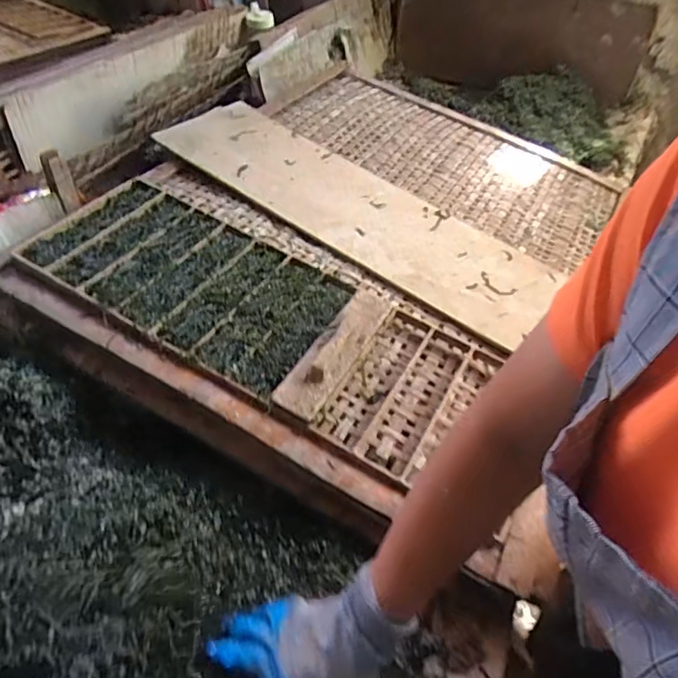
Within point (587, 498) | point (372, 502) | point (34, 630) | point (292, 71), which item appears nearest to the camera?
point (587, 498)

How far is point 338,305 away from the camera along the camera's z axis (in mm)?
715

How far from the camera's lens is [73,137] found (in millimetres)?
968

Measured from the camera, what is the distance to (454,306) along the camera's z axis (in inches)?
30.38

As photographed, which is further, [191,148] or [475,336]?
[191,148]

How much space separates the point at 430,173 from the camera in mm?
1055

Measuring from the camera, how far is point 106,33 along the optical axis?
166.1 centimetres

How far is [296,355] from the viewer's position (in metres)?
0.656

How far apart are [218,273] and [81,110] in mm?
484

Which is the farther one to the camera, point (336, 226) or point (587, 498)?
point (336, 226)

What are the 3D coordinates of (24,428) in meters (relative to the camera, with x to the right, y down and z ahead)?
(-0.371, 0.106, 0.621)

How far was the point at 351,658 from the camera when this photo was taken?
42.9 cm

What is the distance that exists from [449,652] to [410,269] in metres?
0.520

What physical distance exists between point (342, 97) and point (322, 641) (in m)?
1.118

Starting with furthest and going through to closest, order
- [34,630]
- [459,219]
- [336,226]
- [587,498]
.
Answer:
[459,219], [336,226], [34,630], [587,498]

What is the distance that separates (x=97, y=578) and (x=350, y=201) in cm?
68.2

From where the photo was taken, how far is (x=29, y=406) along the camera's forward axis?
0.628m

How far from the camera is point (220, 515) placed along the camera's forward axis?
576 mm

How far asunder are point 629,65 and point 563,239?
0.902m

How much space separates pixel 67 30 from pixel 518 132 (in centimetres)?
134.6

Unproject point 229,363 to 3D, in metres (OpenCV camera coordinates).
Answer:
(-0.132, 0.030, 0.628)

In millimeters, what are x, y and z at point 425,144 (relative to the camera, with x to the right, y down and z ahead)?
(191, -429, 1112)
